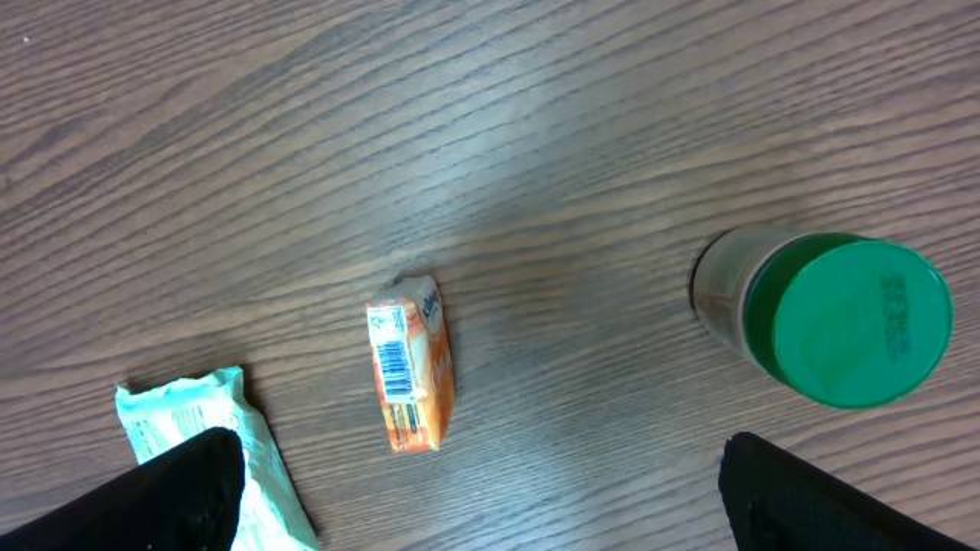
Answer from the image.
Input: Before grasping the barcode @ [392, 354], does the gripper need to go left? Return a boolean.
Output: True
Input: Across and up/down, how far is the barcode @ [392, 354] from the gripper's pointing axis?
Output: The sideways and vertical offset from the gripper's axis to the barcode @ [392, 354] is 0.042 m to the left and 0.054 m down.
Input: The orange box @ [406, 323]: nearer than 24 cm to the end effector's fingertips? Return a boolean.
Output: True
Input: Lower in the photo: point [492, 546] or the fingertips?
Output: Point [492, 546] is lower in the photo.
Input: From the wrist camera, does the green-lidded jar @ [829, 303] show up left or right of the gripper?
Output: Right, judging by the image.
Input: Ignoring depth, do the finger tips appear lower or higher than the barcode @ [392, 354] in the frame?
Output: The finger tips are lower in the frame.
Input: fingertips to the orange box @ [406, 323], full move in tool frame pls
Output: Move the gripper 0.036 m to the left, 0.041 m down and 0.119 m forward.
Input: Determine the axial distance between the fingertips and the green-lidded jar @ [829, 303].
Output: 0.090 m along the approach axis.
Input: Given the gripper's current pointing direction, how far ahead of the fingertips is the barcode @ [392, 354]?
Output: 0.115 m in the pointing direction.
